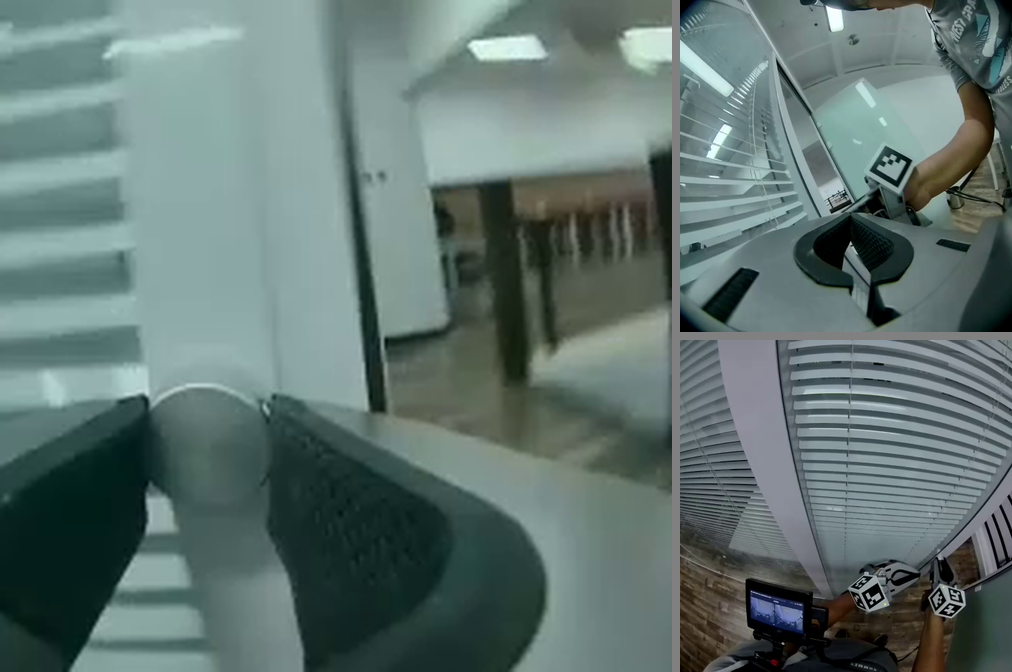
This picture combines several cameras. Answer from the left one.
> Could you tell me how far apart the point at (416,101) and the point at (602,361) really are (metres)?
2.449 m
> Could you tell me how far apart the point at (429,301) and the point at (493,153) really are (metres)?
1.973 m
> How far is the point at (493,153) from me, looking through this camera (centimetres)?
484.2 cm
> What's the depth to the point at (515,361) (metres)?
3.426 m
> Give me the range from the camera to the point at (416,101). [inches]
144.3 in
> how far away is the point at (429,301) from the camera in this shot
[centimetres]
416.9 cm
